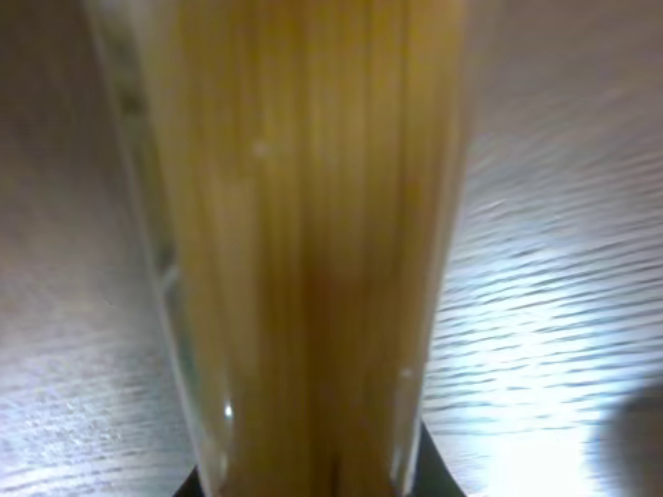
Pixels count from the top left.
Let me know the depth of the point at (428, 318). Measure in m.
0.125
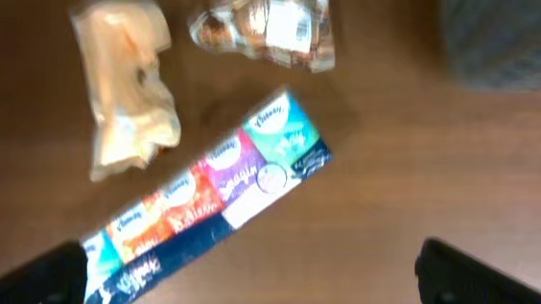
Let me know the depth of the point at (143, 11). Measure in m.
0.328
